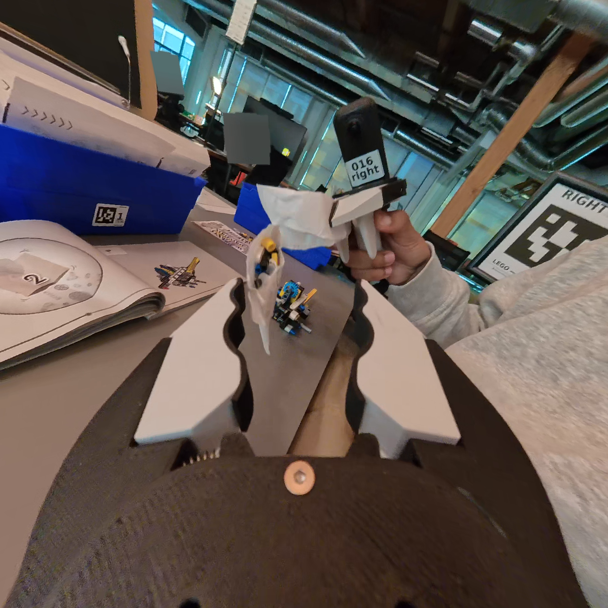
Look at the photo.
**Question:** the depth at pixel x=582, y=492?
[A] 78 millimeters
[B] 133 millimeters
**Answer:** B

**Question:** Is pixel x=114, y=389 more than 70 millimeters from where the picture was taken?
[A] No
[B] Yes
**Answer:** B

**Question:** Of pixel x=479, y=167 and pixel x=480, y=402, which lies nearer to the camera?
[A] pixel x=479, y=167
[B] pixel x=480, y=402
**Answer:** B

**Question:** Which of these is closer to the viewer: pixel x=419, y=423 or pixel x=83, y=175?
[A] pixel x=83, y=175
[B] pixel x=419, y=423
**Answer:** B

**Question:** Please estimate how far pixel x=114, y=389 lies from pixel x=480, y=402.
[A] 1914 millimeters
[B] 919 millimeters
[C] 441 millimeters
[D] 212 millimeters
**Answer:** D

